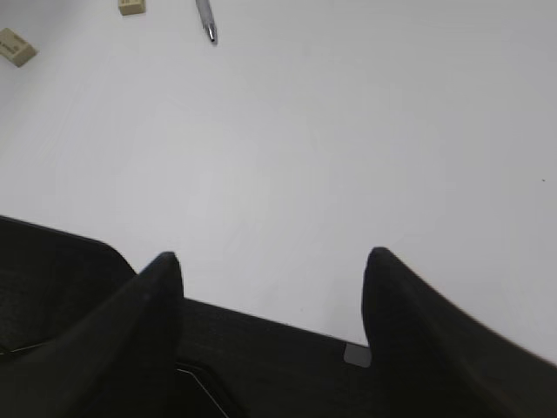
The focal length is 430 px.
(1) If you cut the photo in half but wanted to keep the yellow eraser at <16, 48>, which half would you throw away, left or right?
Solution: right
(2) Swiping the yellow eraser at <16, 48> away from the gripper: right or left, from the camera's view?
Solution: left
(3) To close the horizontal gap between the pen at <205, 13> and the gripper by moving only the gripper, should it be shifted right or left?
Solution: left
